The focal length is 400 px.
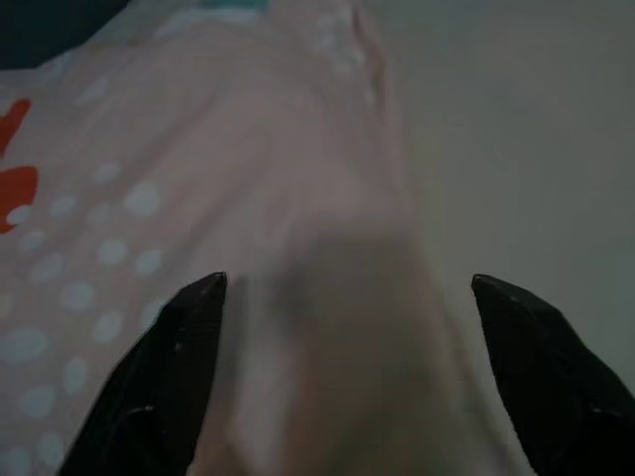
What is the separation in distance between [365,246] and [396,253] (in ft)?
0.04

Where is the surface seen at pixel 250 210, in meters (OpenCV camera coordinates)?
(-0.026, -0.008, 0.155)

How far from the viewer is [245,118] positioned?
169 millimetres

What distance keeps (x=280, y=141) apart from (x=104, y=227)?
0.08 metres

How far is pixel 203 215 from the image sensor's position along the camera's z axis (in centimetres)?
15.2

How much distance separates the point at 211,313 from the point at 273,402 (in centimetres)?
4.3

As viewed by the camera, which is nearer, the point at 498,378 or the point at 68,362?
the point at 498,378

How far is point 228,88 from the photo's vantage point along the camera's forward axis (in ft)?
0.58

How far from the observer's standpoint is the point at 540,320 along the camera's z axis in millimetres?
83

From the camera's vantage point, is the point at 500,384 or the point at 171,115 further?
the point at 171,115

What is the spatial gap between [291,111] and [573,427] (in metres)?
0.15

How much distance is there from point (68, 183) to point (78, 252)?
0.03 meters

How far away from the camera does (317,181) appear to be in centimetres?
16.6

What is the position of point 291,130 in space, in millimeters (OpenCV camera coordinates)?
(-12, -44, 172)

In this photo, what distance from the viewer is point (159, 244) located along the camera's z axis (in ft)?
0.48

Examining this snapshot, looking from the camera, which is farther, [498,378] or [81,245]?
[81,245]

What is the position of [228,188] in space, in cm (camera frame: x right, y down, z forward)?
(-3.5, -1.7, 15.6)

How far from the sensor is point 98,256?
0.472 feet

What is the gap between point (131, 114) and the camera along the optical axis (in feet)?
0.57

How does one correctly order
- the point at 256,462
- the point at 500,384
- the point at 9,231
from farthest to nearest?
the point at 9,231
the point at 256,462
the point at 500,384

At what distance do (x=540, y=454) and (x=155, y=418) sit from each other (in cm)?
7.3

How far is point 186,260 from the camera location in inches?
5.64

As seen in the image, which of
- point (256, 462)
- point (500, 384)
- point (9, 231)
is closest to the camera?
point (500, 384)
